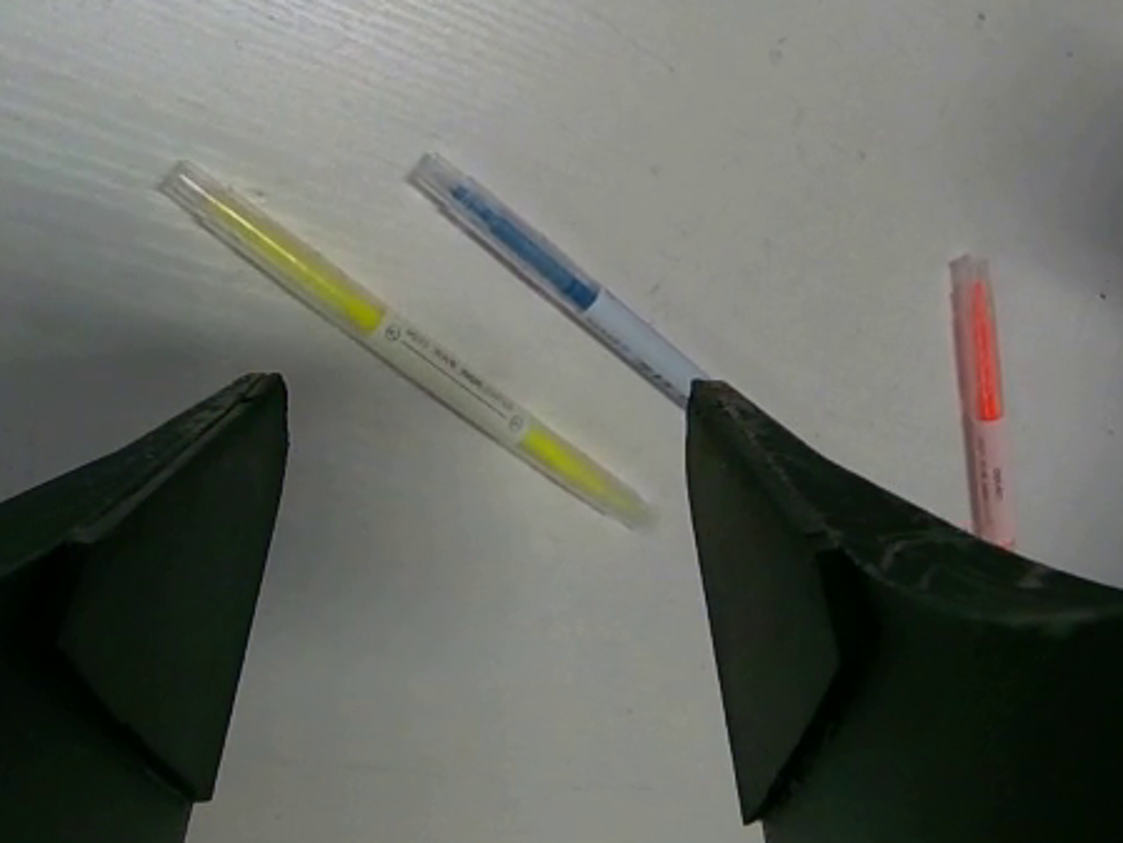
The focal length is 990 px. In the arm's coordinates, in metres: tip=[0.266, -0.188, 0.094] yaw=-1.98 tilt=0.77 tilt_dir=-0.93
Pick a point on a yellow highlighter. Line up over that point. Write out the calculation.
Yellow highlighter: at (226, 216)
Spot straight below the gripper: (337, 289)
Offset right in the picture ≈ -0.023 m
Offset up in the picture ≈ 0.018 m
Picture right, in the arm's axes = (cos(yaw), sin(yaw)) = (cos(-1.98), sin(-1.98)) = (-0.398, -0.917)
Picture up, in the arm's axes = (-sin(yaw), cos(yaw)) = (0.917, -0.398)
Move = offset right × picture right + offset up × picture up = -0.023 × (-0.398, -0.917) + 0.018 × (0.917, -0.398) = (0.026, 0.014) m
New position = tip + move = (0.266, -0.188) + (0.026, 0.014) = (0.292, -0.174) m
Distance to move = √(0.026² + 0.014²) = 0.030 m
Lined up to begin with (within 0.02 m)? 0.030 ≥ 0.02, so no
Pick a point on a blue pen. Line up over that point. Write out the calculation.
Blue pen: at (461, 193)
Spot straight below the gripper: (337, 289)
Offset right in the picture ≈ 0.030 m
Offset up in the picture ≈ 0.021 m
Picture right, in the arm's axes = (cos(yaw), sin(yaw)) = (cos(-1.98), sin(-1.98)) = (-0.398, -0.917)
Picture up, in the arm's axes = (-sin(yaw), cos(yaw)) = (0.917, -0.398)
Move = offset right × picture right + offset up × picture up = 0.030 × (-0.398, -0.917) + 0.021 × (0.917, -0.398) = (0.007, -0.036) m
New position = tip + move = (0.266, -0.188) + (0.007, -0.036) = (0.273, -0.224) m
Distance to move = √(0.007² + (-0.036)²) = 0.037 m
Lined up to begin with (within 0.02 m)? 0.037 ≥ 0.02, so no
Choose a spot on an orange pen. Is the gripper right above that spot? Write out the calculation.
Orange pen: at (971, 273)
Spot straight below the gripper: (337, 289)
Offset right in the picture ≈ 0.194 m
Offset up in the picture ≈ -0.012 m
Picture right, in the arm's axes = (cos(yaw), sin(yaw)) = (cos(-1.98), sin(-1.98)) = (-0.398, -0.917)
Picture up, in the arm's axes = (-sin(yaw), cos(yaw)) = (0.917, -0.398)
Move = offset right × picture right + offset up × picture up = 0.194 × (-0.398, -0.917) + (-0.012) × (0.917, -0.398) = (-0.088, -0.173) m
New position = tip + move = (0.266, -0.188) + (-0.088, -0.173) = (0.178, -0.361) m
Distance to move = √((-0.088)² + (-0.173)²) = 0.194 m
Lined up (within 0.02 m)? 0.194 ≥ 0.02, so no
